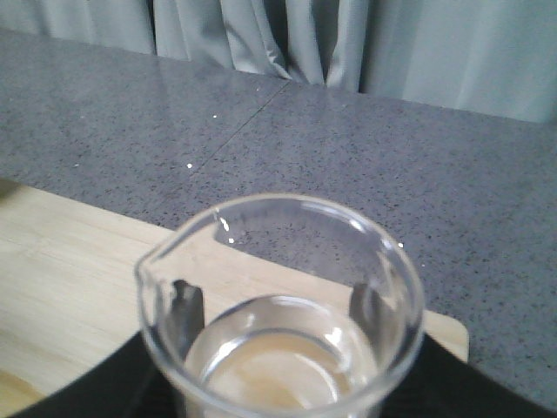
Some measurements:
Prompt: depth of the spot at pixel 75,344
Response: 8.0 in.

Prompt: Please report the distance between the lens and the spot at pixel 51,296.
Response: 8.8 in.

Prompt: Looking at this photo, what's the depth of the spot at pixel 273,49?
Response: 20.3 in.

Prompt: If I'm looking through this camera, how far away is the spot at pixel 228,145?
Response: 15.6 in.

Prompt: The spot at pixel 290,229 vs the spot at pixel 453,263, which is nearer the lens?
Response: The spot at pixel 290,229.

